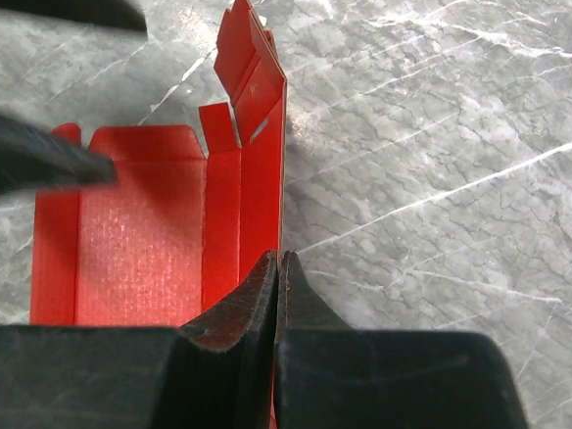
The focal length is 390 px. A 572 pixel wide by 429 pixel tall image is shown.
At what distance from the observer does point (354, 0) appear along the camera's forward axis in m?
0.230

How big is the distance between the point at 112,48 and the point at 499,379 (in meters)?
0.271

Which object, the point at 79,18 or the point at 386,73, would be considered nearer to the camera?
the point at 79,18

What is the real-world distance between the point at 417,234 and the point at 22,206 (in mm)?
248

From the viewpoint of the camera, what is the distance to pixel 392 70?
0.229 m

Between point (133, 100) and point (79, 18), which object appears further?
point (133, 100)

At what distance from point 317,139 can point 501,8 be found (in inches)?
5.31

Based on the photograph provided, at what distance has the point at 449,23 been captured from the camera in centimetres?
22.7

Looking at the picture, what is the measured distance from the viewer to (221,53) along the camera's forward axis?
20.8cm

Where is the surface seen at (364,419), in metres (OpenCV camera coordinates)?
(0.006, 0.015, 0.029)

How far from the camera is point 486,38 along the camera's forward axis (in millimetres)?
226

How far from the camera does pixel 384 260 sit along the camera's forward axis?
0.231 meters

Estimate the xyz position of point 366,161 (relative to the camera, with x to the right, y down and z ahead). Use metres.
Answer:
(0.049, -0.032, 0.231)

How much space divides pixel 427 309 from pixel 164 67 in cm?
21.9

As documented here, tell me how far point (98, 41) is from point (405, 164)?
20.5cm

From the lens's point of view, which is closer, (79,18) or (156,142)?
(79,18)

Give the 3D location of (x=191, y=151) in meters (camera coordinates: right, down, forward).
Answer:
(-0.058, -0.039, 0.236)

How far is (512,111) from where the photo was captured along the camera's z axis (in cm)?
22.5

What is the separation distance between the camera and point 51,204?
9.40 inches

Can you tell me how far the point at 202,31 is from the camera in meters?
0.237

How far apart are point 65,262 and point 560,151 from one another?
0.308 meters
